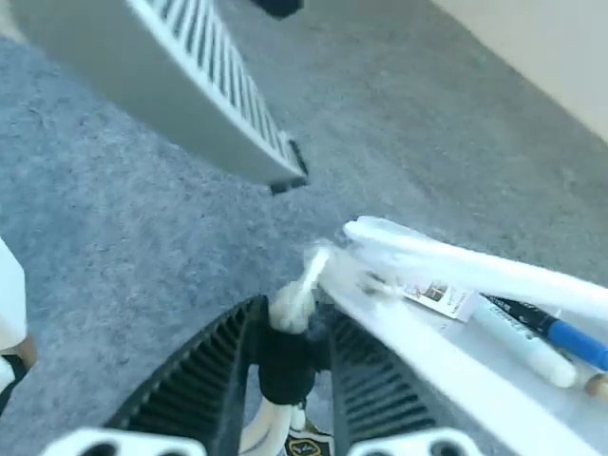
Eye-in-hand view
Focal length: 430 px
> Tell me how far it is between point x=357, y=406 and point x=377, y=133. In millimeters, please. Roughly is fine. Tell me briefly.
Around 301 mm, point to point.
> Estimate how far from the lens point x=343, y=164 is. In millimeters, please. Roughly is fine. Tell me briefly.
Close to 332 mm.
> Which has the larger depth value, point x=357, y=406 or point x=464, y=169? Answer in a sentence.
Point x=464, y=169 is further away.
